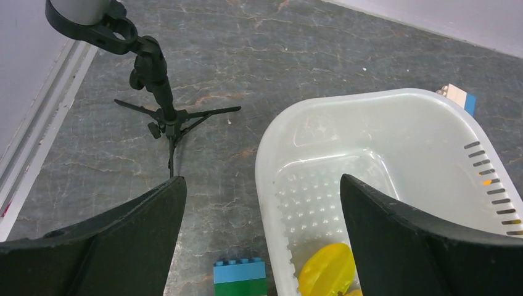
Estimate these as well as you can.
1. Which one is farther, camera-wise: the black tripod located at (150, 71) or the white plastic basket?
the white plastic basket
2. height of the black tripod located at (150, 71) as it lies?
20.5 centimetres
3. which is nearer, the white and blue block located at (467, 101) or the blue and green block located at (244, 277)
the blue and green block
